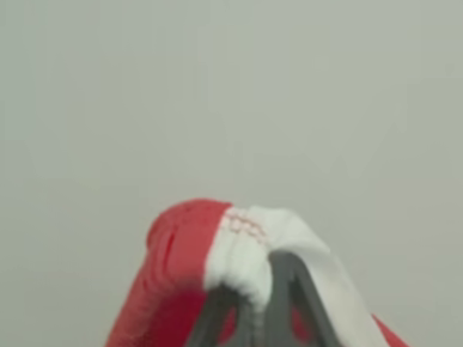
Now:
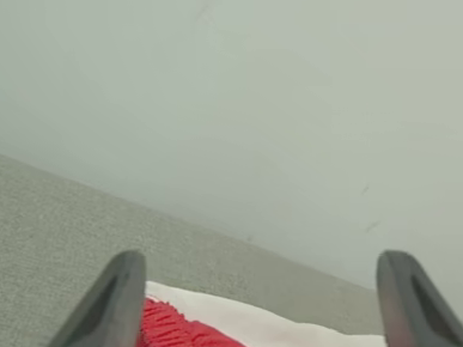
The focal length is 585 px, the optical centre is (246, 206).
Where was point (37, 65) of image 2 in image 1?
out of view
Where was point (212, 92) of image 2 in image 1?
out of view
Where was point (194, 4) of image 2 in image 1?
out of view
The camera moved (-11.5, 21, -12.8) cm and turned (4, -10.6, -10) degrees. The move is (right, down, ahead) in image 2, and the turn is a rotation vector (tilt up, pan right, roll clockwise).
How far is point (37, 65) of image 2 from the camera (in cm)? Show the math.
In image 1: out of view, so can't triangulate
Depth ≈ 50.4 cm
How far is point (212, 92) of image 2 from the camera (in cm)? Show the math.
In image 1: out of view, so can't triangulate
Depth ≈ 53.4 cm
